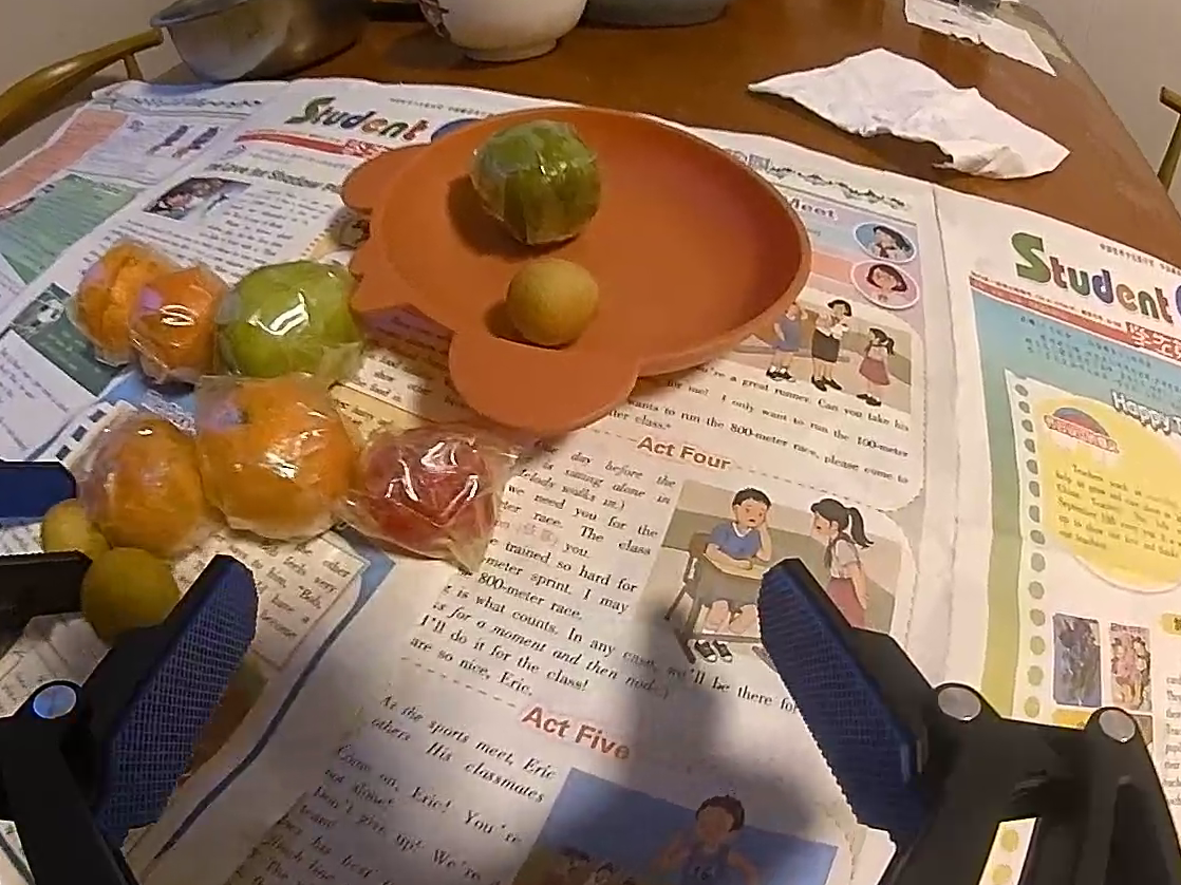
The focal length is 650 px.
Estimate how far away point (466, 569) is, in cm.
15.2
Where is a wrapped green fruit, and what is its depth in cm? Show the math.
Pixel: (539, 182)
Edges: (494, 217), (585, 142)
Span in the image = √((585 − 494)² + (217 − 142)²) = 118 px
Physical span ≈ 4.0 cm
Depth = focal length × physical span ÷ span in the image = 650 × 4.0 ÷ 118 = 22.0 cm
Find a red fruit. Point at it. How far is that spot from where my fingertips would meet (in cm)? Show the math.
Where the fingertips would meet: at (512, 568), depth ≈ 12.9 cm
Red fruit: at (426, 488), depth ≈ 14.2 cm
Forward = object depth − fingertip depth = 14.2 − 12.9 = 1.3 cm
Right of the fingertips ≈ -1.9 cm
Down from the fingertips ≈ -1.5 cm
Total distance = √(forward² + right² + down²) = √(1.3² + (-1.9)² + (-1.5)²) = 2.7 cm
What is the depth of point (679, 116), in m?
0.308
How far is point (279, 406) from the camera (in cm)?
14.6
